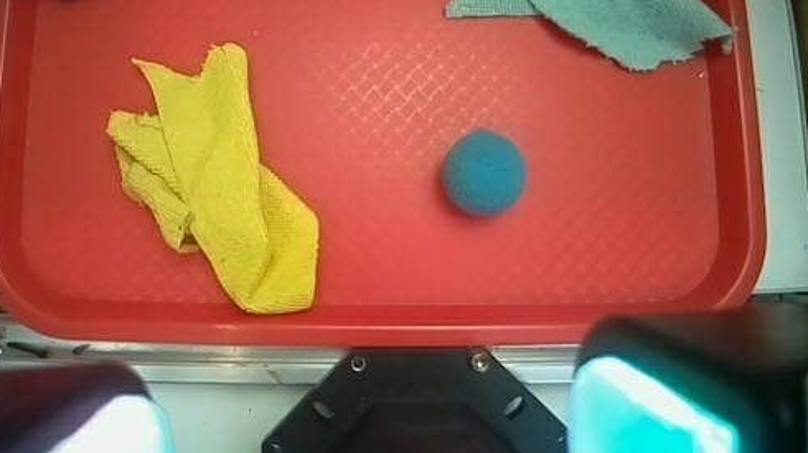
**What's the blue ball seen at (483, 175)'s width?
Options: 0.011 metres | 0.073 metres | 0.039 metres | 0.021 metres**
0.039 metres

